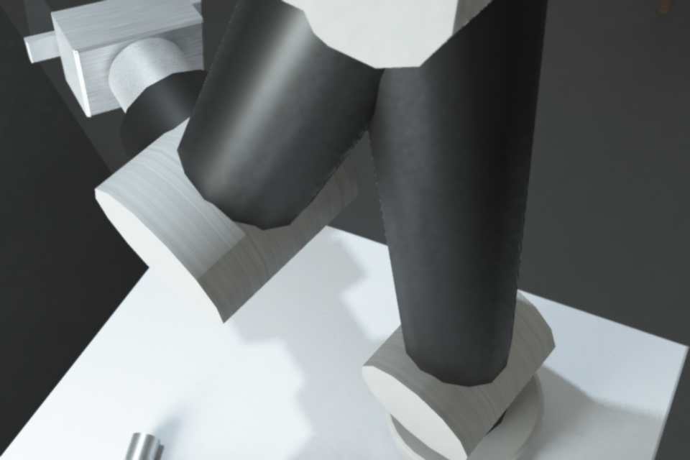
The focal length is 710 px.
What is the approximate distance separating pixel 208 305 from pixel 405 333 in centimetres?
15.2

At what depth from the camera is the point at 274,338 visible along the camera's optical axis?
2.329ft

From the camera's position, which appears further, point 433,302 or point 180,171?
point 433,302

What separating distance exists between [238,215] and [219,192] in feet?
0.052

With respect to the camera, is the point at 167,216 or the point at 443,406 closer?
the point at 167,216

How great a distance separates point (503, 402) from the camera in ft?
1.690

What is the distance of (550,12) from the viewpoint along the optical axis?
87.39 inches

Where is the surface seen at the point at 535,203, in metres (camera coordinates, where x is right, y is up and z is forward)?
(0.479, 0.066, 1.784)

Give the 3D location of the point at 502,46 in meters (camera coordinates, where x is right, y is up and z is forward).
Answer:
(0.057, 0.066, 0.255)

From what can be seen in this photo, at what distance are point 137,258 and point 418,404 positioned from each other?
722mm

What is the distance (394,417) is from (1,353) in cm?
59.6

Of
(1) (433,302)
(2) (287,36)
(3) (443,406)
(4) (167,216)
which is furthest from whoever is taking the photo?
(3) (443,406)

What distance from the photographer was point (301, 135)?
30.2 centimetres

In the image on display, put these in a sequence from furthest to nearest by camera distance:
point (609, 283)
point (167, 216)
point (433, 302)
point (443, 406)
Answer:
1. point (609, 283)
2. point (443, 406)
3. point (433, 302)
4. point (167, 216)

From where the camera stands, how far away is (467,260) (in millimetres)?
362

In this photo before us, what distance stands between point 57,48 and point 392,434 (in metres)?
0.394

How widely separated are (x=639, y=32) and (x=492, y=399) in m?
1.897

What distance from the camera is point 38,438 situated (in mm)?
690

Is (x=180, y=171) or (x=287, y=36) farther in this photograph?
(x=180, y=171)

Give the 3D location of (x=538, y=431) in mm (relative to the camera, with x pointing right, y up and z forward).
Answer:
(159, -165, 580)

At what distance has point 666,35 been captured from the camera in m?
2.063

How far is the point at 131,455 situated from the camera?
63.3 centimetres

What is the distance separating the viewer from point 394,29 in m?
0.221
